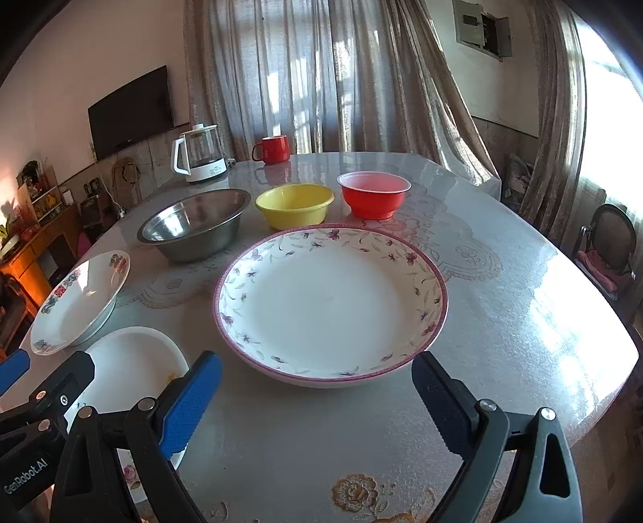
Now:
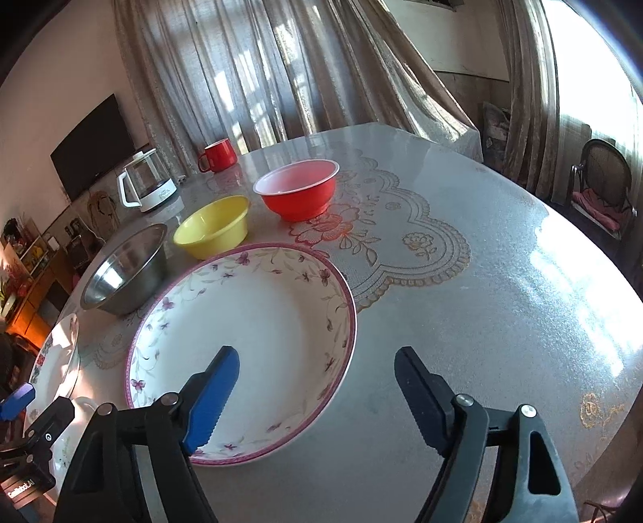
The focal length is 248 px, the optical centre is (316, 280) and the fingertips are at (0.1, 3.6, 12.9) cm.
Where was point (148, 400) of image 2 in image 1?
[238, 335]
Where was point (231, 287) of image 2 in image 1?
[322, 255]
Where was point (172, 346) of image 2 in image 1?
[260, 293]
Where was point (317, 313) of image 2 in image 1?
[404, 283]
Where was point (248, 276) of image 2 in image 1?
[336, 249]
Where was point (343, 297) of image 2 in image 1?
[430, 272]
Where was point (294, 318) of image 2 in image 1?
[385, 284]
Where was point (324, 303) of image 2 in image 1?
[410, 277]
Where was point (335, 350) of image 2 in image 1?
[426, 307]
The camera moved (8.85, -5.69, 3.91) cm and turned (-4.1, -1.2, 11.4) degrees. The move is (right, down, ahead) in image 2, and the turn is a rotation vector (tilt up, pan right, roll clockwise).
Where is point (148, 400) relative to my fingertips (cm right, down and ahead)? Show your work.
Same point in image 1: (238, 335)
Lens distortion: too large to triangulate
Depth by eye ≈ 14.9 cm
Right of the camera ≈ -13.7 cm
Down from the camera ≈ 9.8 cm
Offset = (right, down, depth) - fingertips = (-13.7, 9.8, 14.9) - (0.1, 3.6, 12.9) = (-13.8, 6.2, 2.0) cm
Would closing now pinch that exact spot? no
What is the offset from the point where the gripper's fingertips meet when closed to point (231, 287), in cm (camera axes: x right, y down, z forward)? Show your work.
Same point in image 1: (322, 255)
Lens distortion: small
With the camera's turn undone = (322, 255) rotated by (4.1, 1.2, -11.4) degrees = (320, 236)
Shift in x = 320 - 231 = 89 px
Pixels from centre = 320 - 316 = 4 px
Depth = (focal length * move right - pixels from centre * move ahead) / shift = (248 * 8.85 - 4 * 3.91) / 89 = (2194.8 - 15.64) / 89 = 2179.16 / 89 = 24.5 cm
Right of the camera ≈ -8.7 cm
Down from the camera ≈ 0.7 cm
Offset = (right, down, depth) - fingertips = (-8.7, 0.7, 24.5) - (0.1, 3.6, 12.9) = (-8.8, -2.9, 11.6) cm
Would closing now pinch that exact spot? no
